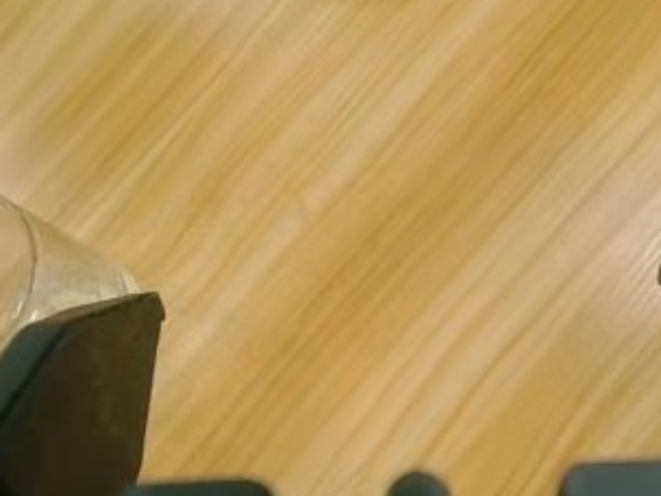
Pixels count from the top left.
Relative to the camera, is pixel <546, 290> farther off than pixel <40, 401>? Answer in JSON. -> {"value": true}
From where this photo was taken, how far away is pixel <175, 447> in inches? Answer in JSON. -> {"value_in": 12.4}
Relative to the camera, is pixel <105, 403> nearer than pixel <488, 238>? Answer in JSON. -> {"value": true}
i need the depth for pixel <459, 303>
(in inches) Answer in JSON. -> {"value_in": 11.9}
Camera distance of pixel <207, 188> in inches? Answer in JSON. -> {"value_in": 13.8}
Any idea how far pixel <459, 303> is from pixel <105, 403> in inches? Answer in JSON. -> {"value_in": 8.7}
